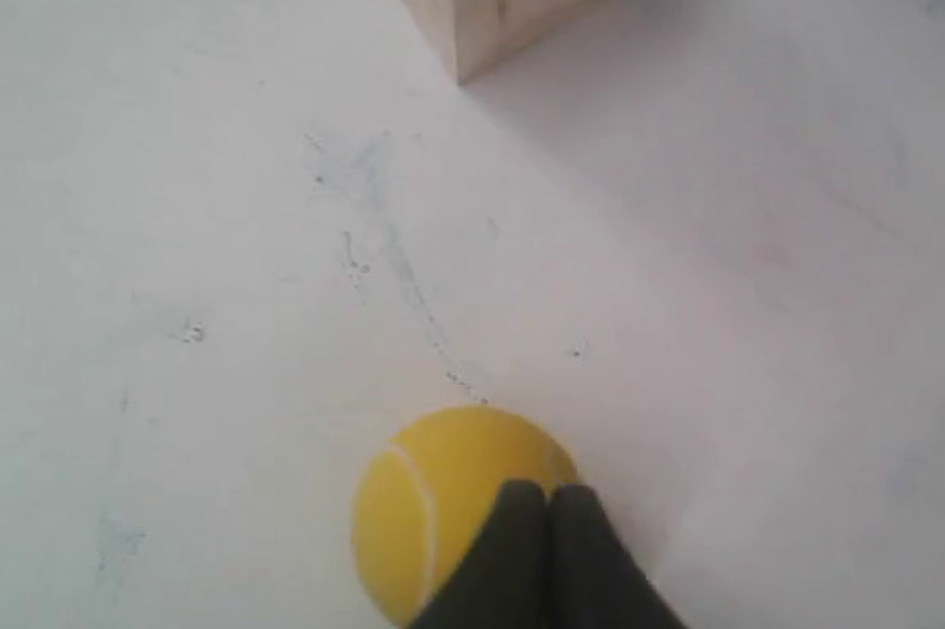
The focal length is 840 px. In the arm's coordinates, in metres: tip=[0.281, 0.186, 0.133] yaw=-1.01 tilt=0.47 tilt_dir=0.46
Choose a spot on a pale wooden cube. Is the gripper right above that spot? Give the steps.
Pale wooden cube: pixel (483, 2)
Where the gripper would land: (513, 481)
Gap right in the image ≈ -0.011 m
Gap up in the image ≈ 0.124 m
Image right, in the arm's axes = (cos(yaw), sin(yaw)) = (cos(-1.01), sin(-1.01)) = (0.532, -0.847)
Image up, in the arm's axes = (-sin(yaw), cos(yaw)) = (0.847, 0.532)
Move = gap right × image right + gap up × image up = -0.011 × (0.532, -0.847) + 0.124 × (0.847, 0.532) = (0.099, 0.075) m
New position = tip + move = (0.281, 0.186) + (0.099, 0.075) = (0.380, 0.261) m
Distance to move = √(0.099² + 0.075²) = 0.124 m
Lined up (within 0.02 m)? 0.124 ≥ 0.02, so no
